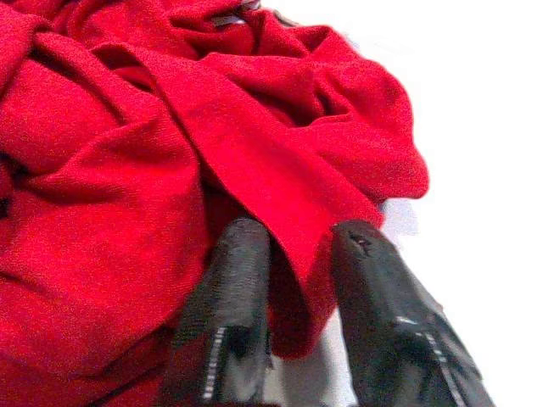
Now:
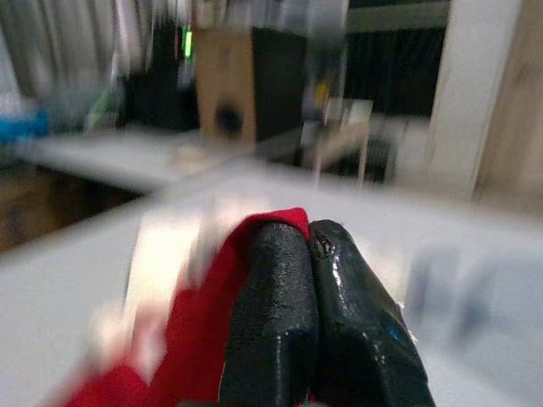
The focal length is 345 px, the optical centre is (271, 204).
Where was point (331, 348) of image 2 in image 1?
on the gripper
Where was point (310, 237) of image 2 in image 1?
on the gripper
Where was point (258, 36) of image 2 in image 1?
out of view
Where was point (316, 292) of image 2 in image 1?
on the gripper
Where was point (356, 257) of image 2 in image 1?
on the gripper
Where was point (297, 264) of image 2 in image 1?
on the gripper
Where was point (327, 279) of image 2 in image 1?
on the gripper
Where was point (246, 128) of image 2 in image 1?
out of view
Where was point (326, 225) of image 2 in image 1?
on the gripper
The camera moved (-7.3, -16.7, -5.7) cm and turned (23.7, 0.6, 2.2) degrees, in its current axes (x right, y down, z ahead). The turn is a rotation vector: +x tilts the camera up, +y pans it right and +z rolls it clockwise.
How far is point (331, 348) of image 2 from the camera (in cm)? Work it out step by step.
In image 1: it moves with the camera, so can't triangulate
Depth by eye ≈ 6.0 cm
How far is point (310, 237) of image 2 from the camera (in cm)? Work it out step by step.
In image 1: it moves with the camera, so can't triangulate
Depth by eye ≈ 8.4 cm
